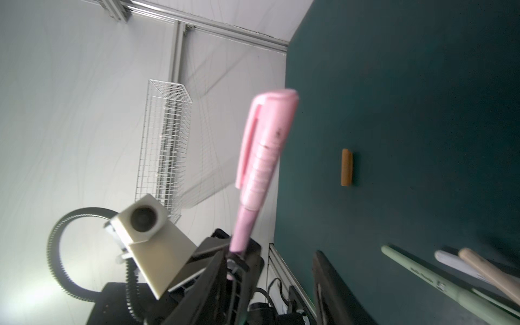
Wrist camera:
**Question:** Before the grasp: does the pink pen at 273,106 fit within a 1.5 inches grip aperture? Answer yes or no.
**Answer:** Yes.

